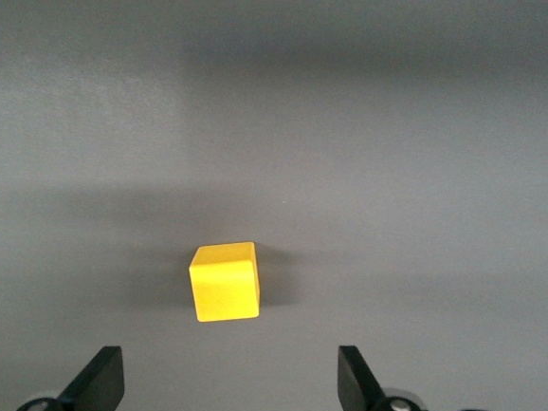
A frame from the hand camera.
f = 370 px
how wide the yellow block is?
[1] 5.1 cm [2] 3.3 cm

[1] 5.1 cm

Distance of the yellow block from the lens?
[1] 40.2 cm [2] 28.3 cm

[2] 28.3 cm

